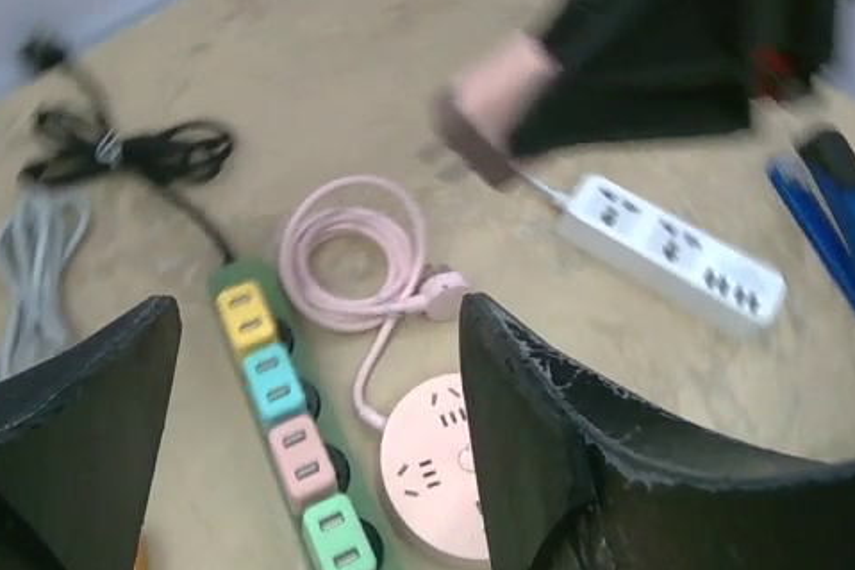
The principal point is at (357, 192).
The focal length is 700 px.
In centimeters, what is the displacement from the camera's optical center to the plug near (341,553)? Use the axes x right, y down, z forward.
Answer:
-0.7, 17.5, 33.5
